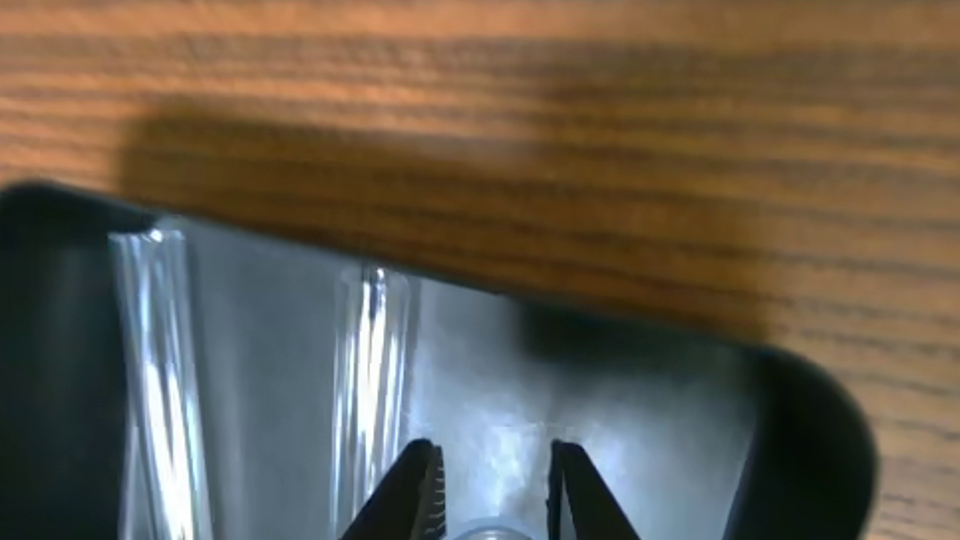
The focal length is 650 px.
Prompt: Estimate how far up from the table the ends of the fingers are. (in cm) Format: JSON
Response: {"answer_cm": 6.3}

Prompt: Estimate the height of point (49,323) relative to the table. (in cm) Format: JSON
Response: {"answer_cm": 2.9}

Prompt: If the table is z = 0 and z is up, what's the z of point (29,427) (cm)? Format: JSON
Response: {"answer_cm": 3.3}

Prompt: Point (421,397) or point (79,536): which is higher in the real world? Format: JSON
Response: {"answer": "point (79,536)"}

